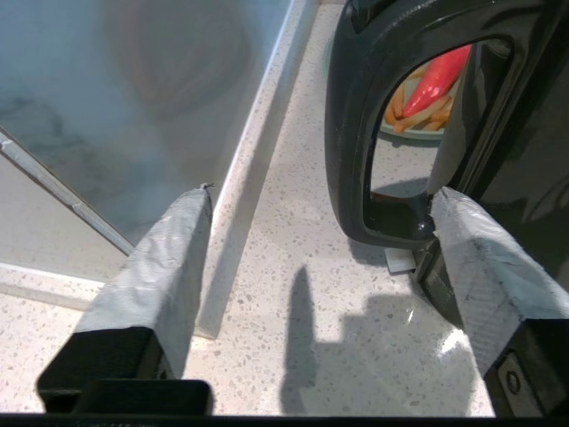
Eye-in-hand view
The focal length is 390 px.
| camera distance the spot at (x=37, y=302) minus the spot at (x=47, y=232) | 0.114 m. |
| sensor-to-spot at (x=363, y=28) distance | 0.117 m. |
| range to the spot at (x=395, y=324) | 0.268 m. |
| viewer distance to the spot at (x=361, y=359) | 0.258 m. |
| the spot at (x=25, y=404) depth | 0.276 m. |
| depth to the spot at (x=241, y=42) | 0.312 m. |
